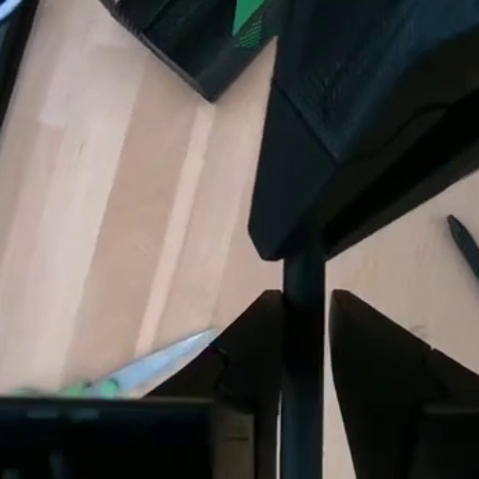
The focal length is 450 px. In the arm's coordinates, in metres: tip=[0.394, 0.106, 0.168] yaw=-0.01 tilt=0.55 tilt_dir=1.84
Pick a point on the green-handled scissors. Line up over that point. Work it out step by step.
Green-handled scissors: pixel (148, 367)
Going straight down, the gripper lands at: (307, 312)
Gap right in the image ≈ -0.118 m
Gap up in the image ≈ -0.034 m
Image right, in the arm's axes = (cos(yaw), sin(yaw)) = (cos(-0.01), sin(-0.01)) = (1.000, -0.010)
Image up, in the arm's axes = (-sin(yaw), cos(yaw)) = (0.010, 1.000)
Move = gap right · image right + gap up · image up = -0.118 · (1.000, -0.010) + (-0.034) · (0.010, 1.000) = (-0.118, -0.033) m
Goal = tip + move = (0.394, 0.106) + (-0.118, -0.033) = (0.276, 0.073) m
Length of the move = √((-0.118)² + (-0.033)²) = 0.123 m
Lined up already (within 0.02 m)? 0.123 ≥ 0.02, so no
